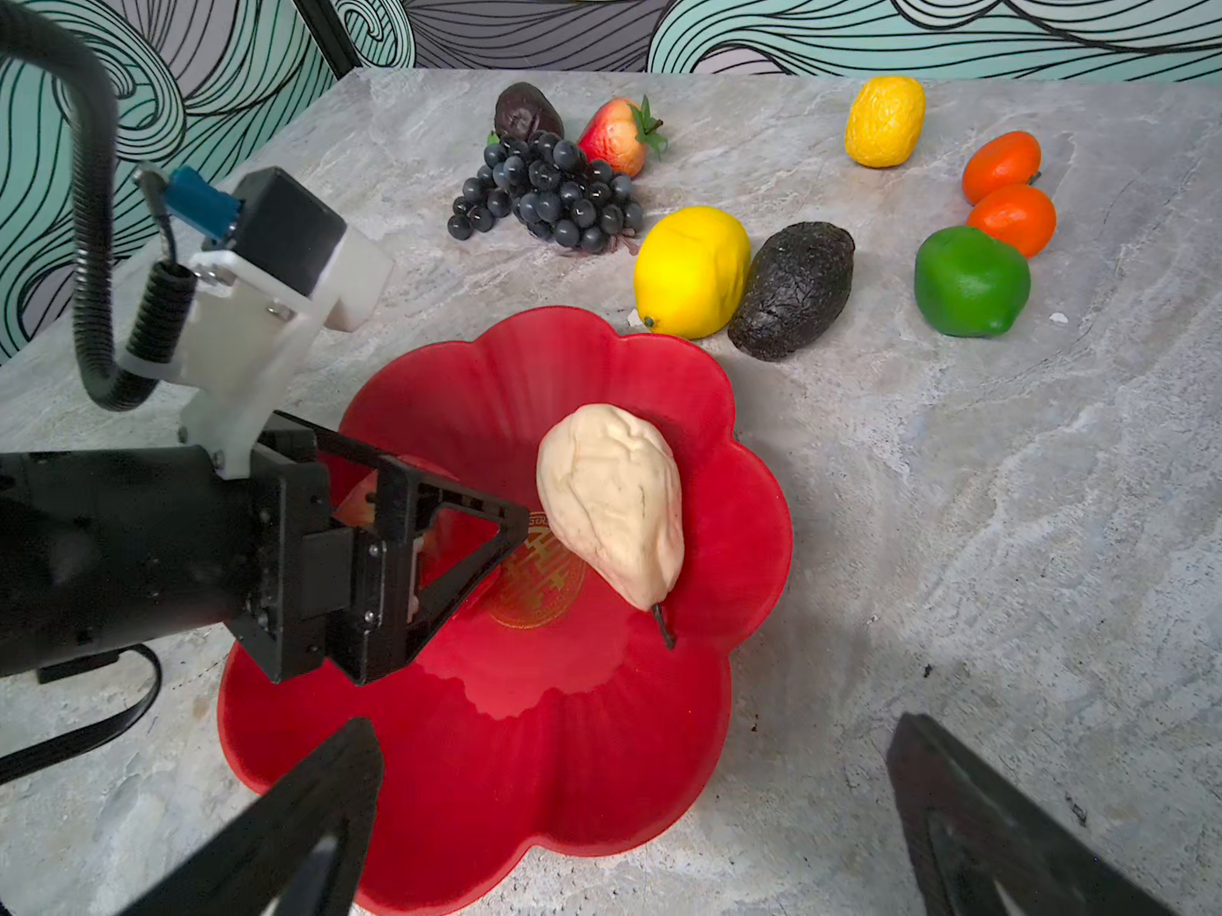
For the avocado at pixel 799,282 to get to the red scalloped fruit bowl at pixel 548,729, it must be dragged across the image to the left.
Sliding the red scalloped fruit bowl at pixel 548,729 over to the strawberry at pixel 620,135 would move it in the image in this vertical direction: up.
Along the image's vertical axis, the lemon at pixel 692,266 is displaced from the red scalloped fruit bowl at pixel 548,729 in this direction: up.
In distance from the camera, the red scalloped fruit bowl at pixel 548,729 compared with the strawberry at pixel 620,135 is closer.
Toward the avocado, the red scalloped fruit bowl at pixel 548,729 must move in the image in this vertical direction: up.
